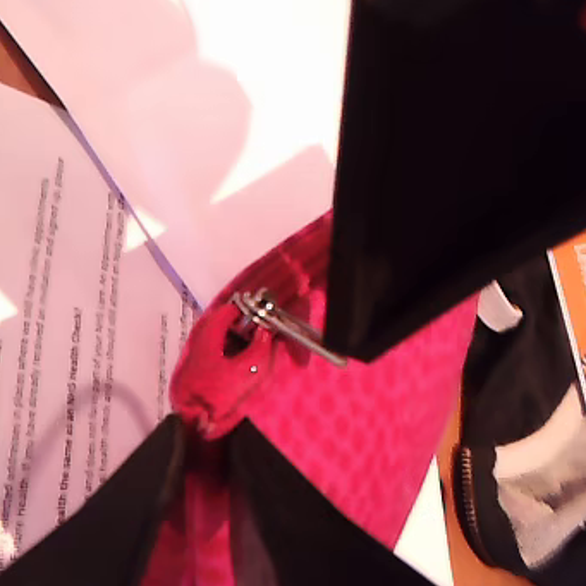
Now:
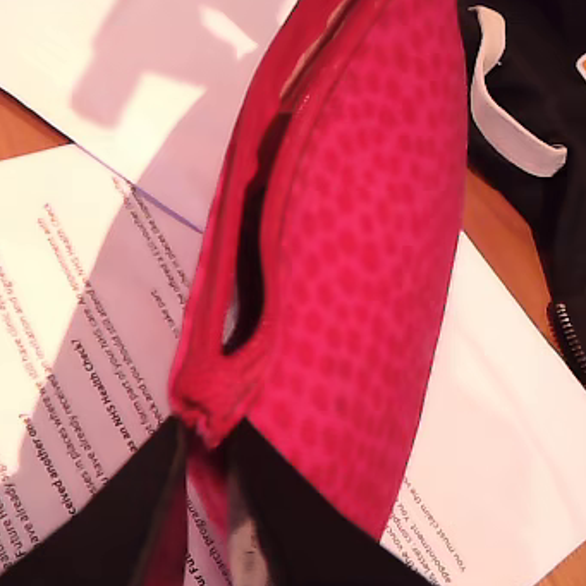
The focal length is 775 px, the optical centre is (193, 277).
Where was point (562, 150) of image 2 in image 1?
[518, 313]
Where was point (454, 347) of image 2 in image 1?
hidden
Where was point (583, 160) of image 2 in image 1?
[529, 330]
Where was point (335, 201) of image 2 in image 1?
hidden
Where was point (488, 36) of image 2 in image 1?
hidden
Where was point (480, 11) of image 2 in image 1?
hidden
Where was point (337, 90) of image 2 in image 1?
hidden
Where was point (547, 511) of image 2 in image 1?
out of view
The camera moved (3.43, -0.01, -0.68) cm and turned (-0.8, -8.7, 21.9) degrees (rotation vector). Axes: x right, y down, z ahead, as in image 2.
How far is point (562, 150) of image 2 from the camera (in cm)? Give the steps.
Match in image 1: (518, 313)
Lens distortion: small
Without the rotation = (518, 313) rotated by (0.8, 8.7, -21.9) degrees = (651, 148)
Parallax in x = 651 − 562 = 89 px
Pixels from centre = 651 − 193 = 458 px
Depth = (focal length × move right − pixels from centre × move ahead) / parallax = (775 × 3.43 − 458 × (-0.68)) / 89 = (2658.25 − (-311.44)) / 89 = 2969.69 / 89 = 33.4 cm
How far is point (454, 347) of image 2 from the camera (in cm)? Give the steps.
Match in image 1: hidden, so can't triangulate
Depth by eye ≈ 30.2 cm
